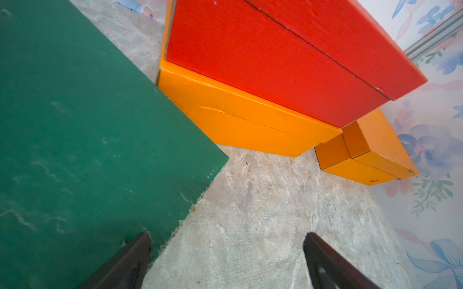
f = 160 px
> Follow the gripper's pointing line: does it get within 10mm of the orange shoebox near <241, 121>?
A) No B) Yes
A
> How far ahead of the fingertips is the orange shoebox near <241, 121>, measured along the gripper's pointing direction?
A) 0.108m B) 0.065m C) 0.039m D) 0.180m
D
